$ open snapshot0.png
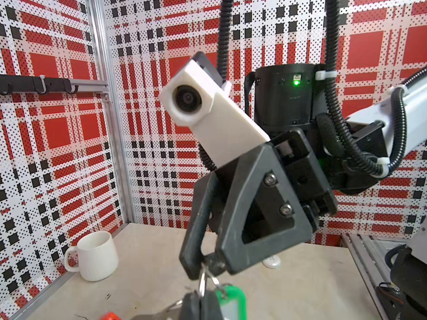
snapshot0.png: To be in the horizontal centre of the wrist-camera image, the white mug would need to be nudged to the right.
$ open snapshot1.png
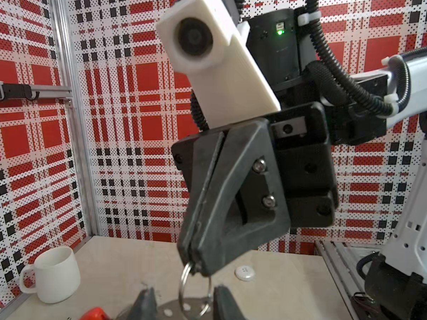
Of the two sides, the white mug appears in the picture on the left.
